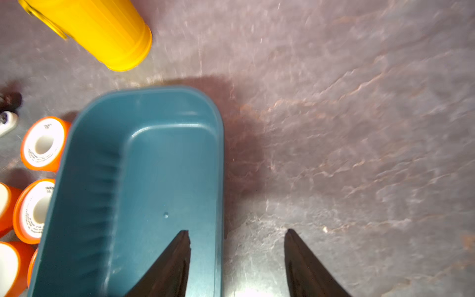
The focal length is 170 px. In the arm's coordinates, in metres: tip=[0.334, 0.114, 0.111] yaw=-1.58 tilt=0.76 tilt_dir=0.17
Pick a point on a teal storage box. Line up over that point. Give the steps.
Teal storage box: pixel (154, 167)
Going straight down, the gripper lands at: (249, 219)
Offset right in the picture ~ -0.121 m
Offset up in the picture ~ 0.056 m
Picture right, in the arm's axes = (cos(yaw), sin(yaw)) = (cos(-1.58), sin(-1.58)) = (-0.009, -1.000)
Picture up, in the arm's axes = (-sin(yaw), cos(yaw)) = (1.000, -0.009)
Move = offset right * picture right + offset up * picture up = -0.121 * (-0.009, -1.000) + 0.056 * (1.000, -0.009) = (0.057, 0.120) m
Target = tip + move = (0.334, 0.114) + (0.057, 0.120) = (0.391, 0.234) m
Length of the move = sqrt(0.057**2 + 0.120**2) = 0.133 m
Lined up to begin with (within 0.02 m)? 0.133 >= 0.02, so no
